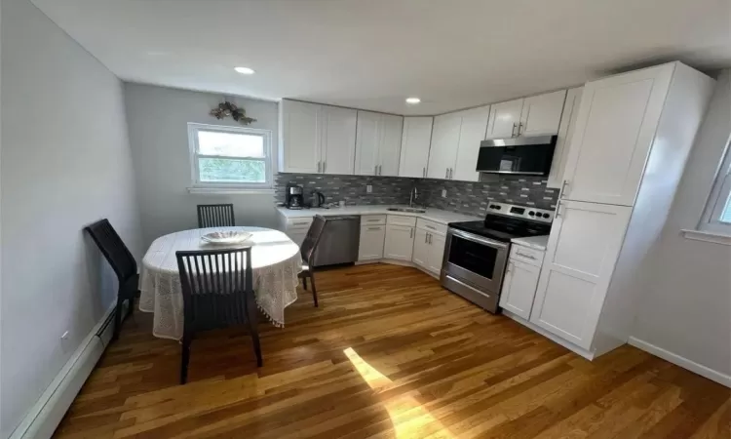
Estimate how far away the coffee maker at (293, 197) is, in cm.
383.2
